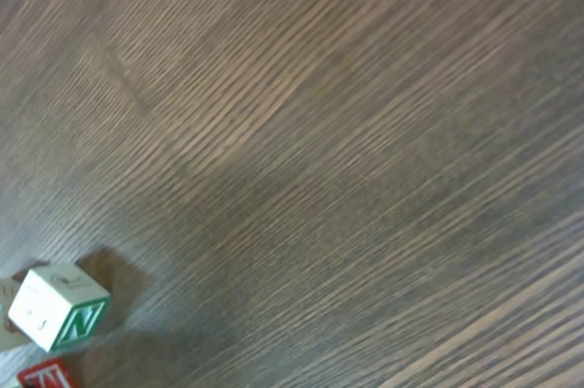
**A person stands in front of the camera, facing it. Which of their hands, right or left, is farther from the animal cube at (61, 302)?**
left

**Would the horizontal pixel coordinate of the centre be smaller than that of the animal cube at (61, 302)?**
no

